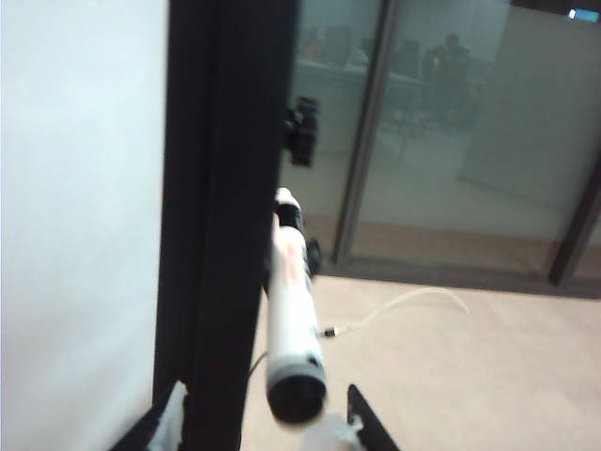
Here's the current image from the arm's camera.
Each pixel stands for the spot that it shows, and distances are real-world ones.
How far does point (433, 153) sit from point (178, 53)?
About 167 centimeters.
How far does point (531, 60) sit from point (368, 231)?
About 88 centimeters.
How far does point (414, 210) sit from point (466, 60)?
About 60 centimeters.
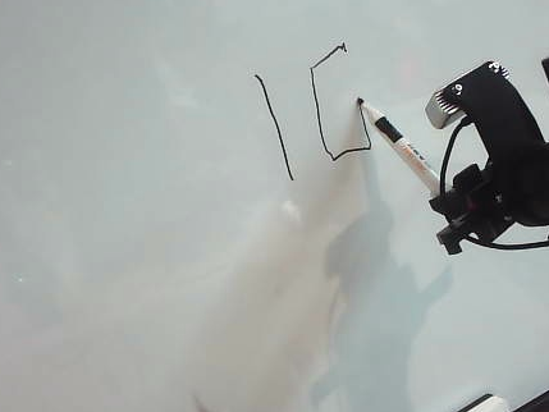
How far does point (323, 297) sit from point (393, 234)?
About 10 centimeters.
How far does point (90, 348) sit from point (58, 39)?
About 26 centimeters.
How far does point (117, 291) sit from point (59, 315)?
About 5 centimeters.
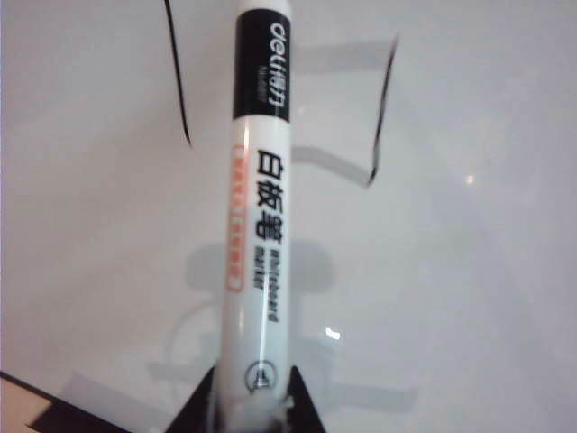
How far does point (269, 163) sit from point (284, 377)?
About 5 centimeters.
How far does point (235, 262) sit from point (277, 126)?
About 3 centimeters.
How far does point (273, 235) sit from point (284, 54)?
About 4 centimeters.
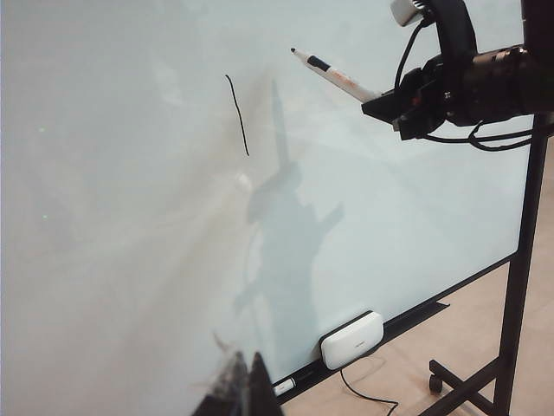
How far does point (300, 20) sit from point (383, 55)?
About 15 centimeters.
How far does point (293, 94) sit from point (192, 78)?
About 14 centimeters.
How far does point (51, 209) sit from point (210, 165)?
About 18 centimeters.
